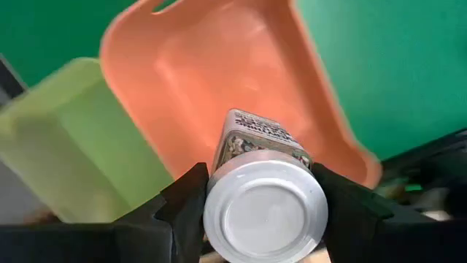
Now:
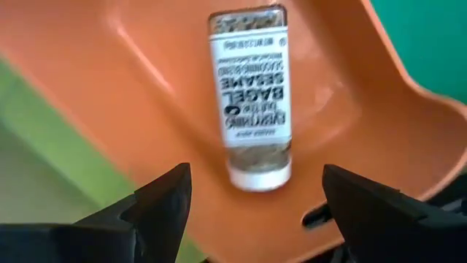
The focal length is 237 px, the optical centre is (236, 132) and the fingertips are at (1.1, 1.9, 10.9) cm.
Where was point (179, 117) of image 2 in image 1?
[199, 138]
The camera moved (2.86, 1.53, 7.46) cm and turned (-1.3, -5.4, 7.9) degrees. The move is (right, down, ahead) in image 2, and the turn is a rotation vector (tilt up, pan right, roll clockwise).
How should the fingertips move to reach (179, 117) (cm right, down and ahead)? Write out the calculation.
Match in image 1: (199, 138)
Lens distortion: small
Without the rotation = (199, 138) rotated by (1.3, 5.4, -7.9) degrees = (222, 136)
Parallax in x = 222 - 179 = 43 px
Pixels from centre = 222 - 236 = -14 px
Depth = (focal length * move right - pixels from centre * move ahead) / parallax = (237 * 2.86 - (-14) * 7.46) / 43 = (677.82 - (-104.44)) / 43 = 782.26 / 43 = 18.2 cm
Right of the camera = (x - centre x) * depth / focal length = (179 - 236) * 18.2 / 237 = -4.4 cm
Down from the camera = (y - centre y) * depth / focal length = (117 - 132) * 18.2 / 237 = -1.2 cm
From the fingertips = (right, down, depth) - fingertips = (-4.4, -1.2, 18.2) - (1.1, 1.9, 10.9) = (-5.5, -3.1, 7.3) cm
Is that point where the fingertips would close? no
